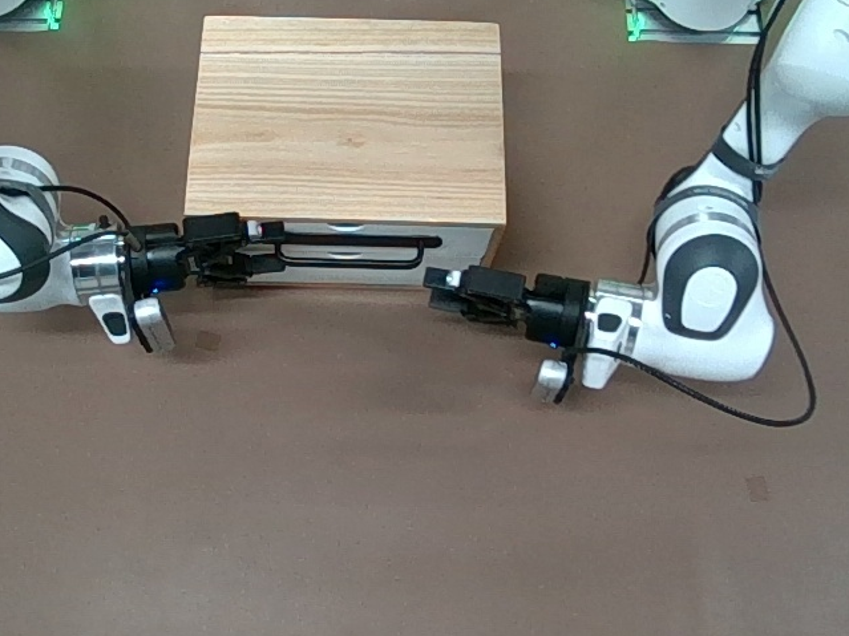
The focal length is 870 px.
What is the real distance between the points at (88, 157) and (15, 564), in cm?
54.5
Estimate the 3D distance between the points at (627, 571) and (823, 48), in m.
0.61
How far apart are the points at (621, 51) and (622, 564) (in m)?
0.72
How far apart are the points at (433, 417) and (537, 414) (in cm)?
12.9
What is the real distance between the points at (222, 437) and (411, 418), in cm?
23.5
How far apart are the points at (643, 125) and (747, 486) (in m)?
0.51
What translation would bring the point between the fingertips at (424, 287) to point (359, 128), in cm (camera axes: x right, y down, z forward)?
-7.2, -17.8, 0.6
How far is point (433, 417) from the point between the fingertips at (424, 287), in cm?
20.0
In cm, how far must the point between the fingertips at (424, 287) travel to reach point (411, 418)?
20.0
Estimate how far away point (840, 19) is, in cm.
67.3
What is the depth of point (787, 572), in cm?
101.8
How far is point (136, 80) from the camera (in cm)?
123.9
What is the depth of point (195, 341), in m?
1.11
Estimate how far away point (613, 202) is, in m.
1.18
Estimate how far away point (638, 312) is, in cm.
87.2
